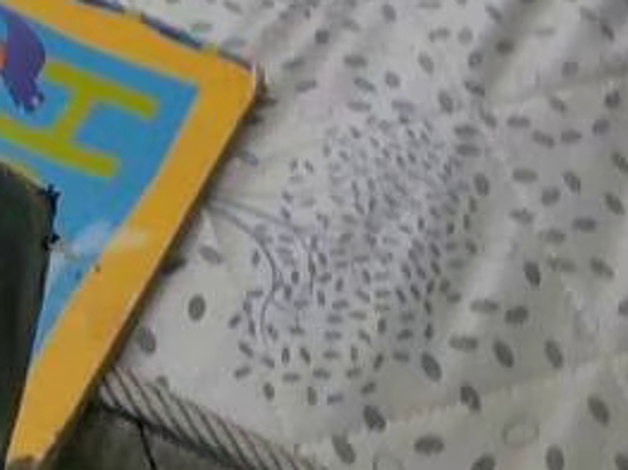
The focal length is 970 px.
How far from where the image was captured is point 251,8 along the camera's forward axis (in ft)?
1.145

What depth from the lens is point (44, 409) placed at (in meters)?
0.253

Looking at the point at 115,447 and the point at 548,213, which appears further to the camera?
the point at 548,213

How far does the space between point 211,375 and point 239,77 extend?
10.3cm

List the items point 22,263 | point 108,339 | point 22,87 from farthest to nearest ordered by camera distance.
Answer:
point 22,87 → point 108,339 → point 22,263

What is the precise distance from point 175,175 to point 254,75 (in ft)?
0.162

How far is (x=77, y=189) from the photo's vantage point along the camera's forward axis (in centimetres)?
29.1

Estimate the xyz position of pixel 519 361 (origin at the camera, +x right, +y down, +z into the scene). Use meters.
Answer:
(0.061, 0.037, 0.294)

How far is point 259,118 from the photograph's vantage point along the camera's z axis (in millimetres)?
325

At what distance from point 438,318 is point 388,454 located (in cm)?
4.5

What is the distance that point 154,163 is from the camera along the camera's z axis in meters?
0.301

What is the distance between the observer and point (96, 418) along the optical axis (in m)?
0.274

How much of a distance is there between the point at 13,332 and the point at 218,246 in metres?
0.211

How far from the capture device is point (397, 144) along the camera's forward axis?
32.5 cm

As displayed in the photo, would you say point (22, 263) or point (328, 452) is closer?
point (22, 263)

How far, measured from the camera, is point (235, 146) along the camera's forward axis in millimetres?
318

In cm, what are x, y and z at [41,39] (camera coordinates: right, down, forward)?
(-9.0, -6.5, 31.7)

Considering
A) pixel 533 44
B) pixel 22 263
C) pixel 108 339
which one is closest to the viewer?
pixel 22 263

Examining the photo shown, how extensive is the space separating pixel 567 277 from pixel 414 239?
5.0 centimetres

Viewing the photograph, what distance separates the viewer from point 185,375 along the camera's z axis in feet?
0.917

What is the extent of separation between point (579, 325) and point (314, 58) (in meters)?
0.127

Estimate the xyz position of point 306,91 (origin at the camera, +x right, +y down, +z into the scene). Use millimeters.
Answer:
(-2, -49, 332)

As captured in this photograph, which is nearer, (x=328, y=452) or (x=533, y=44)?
(x=328, y=452)
